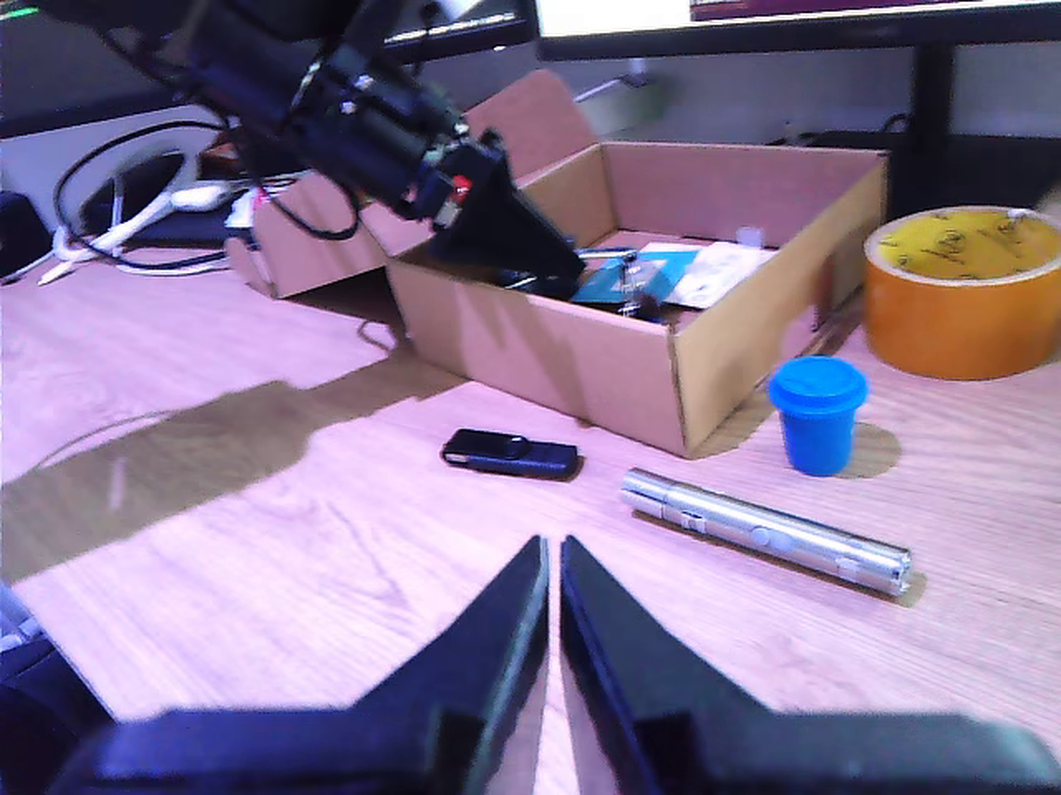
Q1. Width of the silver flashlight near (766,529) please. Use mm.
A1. 18 millimetres.

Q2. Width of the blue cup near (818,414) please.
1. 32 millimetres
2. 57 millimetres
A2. 1

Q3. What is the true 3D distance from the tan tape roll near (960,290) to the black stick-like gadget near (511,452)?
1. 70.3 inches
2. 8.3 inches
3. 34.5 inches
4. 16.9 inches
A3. 2

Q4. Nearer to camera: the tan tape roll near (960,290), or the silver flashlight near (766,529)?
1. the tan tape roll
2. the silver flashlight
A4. 2

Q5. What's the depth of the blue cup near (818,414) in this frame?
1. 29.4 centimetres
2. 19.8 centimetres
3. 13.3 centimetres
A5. 1

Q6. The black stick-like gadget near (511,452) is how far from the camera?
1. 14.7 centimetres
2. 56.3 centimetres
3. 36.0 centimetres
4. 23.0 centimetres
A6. 3

